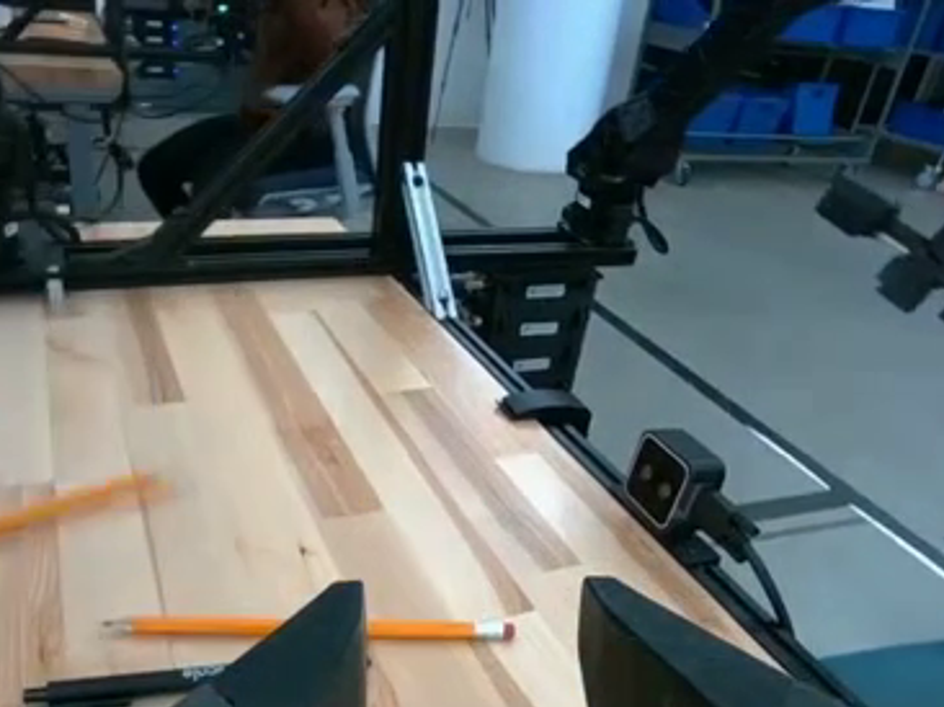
Q: My fingers vs the black pen seen at (117, 687): how far apart, left to right? Answer in centimeters.
A: Left by 13.1 cm
Q: Which way is the orange pencil seen at (94, 494) from the fingertips, left or right, and how far? Answer in centimeters.
A: Left by 18.7 cm
Q: What's the distance from my viewpoint to the orange pencil seen at (94, 494)? Answer in centimeters.
A: 47.1 cm
